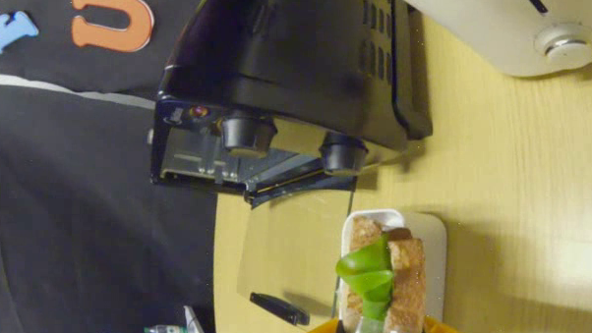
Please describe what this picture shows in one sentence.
The picture, which appears turned on its side, shows a black toaster oven with its glass door open on a light wooden surface, beside a white container holding brown bread-like items, with a bright green object in front of them.
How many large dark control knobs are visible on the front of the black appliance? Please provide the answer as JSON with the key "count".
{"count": 2}
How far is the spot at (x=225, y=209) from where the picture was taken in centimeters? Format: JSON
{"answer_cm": 79.1}
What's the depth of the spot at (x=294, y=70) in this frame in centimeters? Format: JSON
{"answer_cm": 19.7}
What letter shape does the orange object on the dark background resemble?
The letter U.
